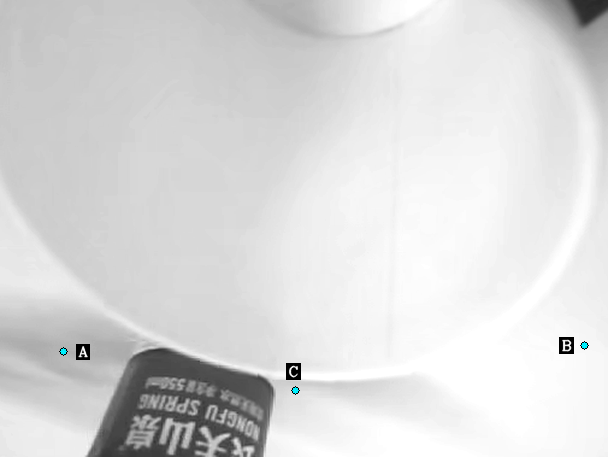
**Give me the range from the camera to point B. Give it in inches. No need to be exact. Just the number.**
10

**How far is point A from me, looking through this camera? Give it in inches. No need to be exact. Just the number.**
13

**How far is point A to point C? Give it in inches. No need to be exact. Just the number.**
5

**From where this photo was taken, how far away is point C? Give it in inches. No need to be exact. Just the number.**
13

